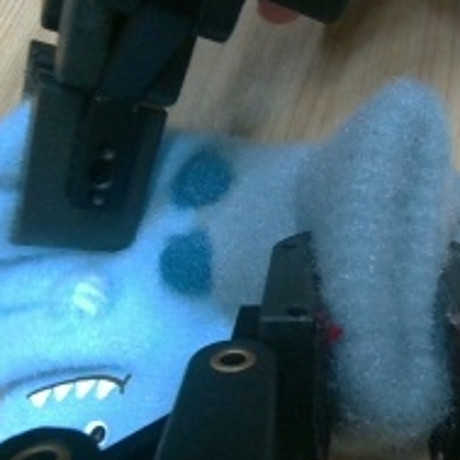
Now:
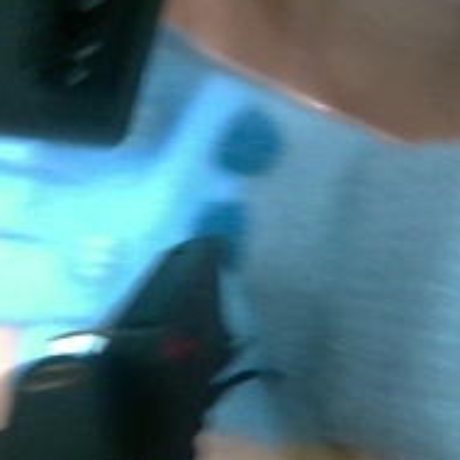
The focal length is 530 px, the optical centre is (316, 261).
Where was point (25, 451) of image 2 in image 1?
on the gripper
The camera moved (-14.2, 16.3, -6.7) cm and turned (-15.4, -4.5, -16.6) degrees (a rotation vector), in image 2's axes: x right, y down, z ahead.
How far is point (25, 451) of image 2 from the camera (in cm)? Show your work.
In image 1: it moves with the camera, so can't triangulate
Depth by eye ≈ 5.3 cm
